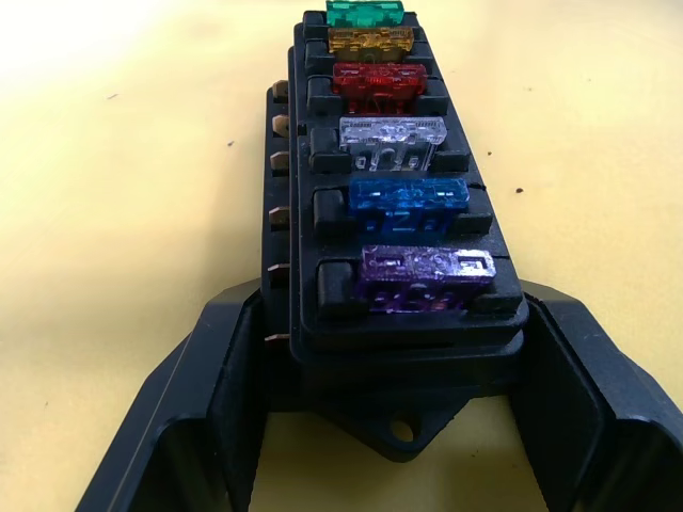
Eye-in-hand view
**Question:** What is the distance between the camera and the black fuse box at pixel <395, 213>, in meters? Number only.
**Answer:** 0.074

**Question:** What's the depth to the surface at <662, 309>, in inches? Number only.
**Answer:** 4.0

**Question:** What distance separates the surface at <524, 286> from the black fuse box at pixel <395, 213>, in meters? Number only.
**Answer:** 0.032

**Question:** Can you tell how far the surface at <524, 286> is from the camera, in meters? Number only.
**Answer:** 0.084

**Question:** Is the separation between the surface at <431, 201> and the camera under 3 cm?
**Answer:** no

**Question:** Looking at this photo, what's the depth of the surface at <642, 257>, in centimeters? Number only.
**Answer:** 11.0

